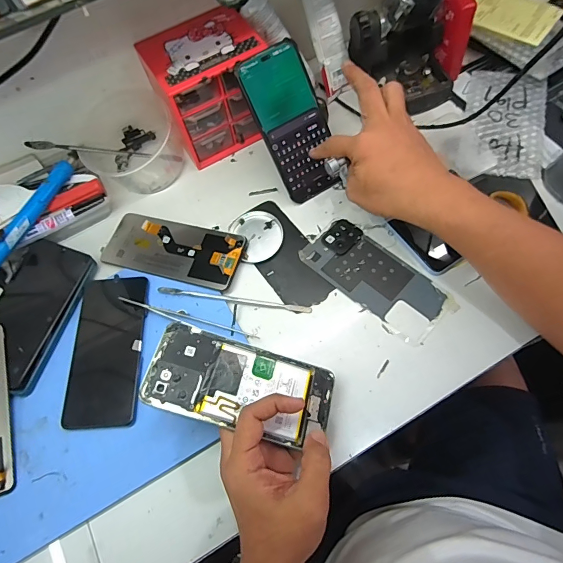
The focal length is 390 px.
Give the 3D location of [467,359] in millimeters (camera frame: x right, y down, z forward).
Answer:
(184, 78, 385)

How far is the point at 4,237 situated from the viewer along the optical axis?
16.35 inches

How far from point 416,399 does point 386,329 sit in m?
0.07

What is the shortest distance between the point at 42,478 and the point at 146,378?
152mm

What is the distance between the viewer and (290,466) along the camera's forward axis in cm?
33.4

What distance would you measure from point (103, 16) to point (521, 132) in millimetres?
497

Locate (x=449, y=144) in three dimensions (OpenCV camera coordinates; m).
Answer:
(0.207, -0.169, 0.477)

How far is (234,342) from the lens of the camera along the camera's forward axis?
0.36 m

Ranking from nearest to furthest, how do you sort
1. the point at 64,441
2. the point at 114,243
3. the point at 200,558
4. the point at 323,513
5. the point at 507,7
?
the point at 323,513, the point at 200,558, the point at 64,441, the point at 114,243, the point at 507,7

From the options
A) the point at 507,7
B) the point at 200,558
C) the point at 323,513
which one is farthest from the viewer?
the point at 507,7

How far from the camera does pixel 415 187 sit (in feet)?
1.15

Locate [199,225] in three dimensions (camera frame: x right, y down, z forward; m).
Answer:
(-0.100, -0.068, 0.471)

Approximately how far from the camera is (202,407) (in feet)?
1.06

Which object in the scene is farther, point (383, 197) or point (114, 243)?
point (114, 243)

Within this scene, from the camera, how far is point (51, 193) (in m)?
0.46

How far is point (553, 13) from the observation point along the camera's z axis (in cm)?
51.0

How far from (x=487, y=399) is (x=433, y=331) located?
0.740 feet

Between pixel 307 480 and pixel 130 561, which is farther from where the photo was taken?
pixel 130 561

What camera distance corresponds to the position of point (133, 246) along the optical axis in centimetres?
45.7

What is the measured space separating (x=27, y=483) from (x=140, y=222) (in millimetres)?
290

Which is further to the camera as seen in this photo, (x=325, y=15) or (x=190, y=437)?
(x=325, y=15)

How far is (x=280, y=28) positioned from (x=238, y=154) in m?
0.16

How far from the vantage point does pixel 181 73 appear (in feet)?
1.37
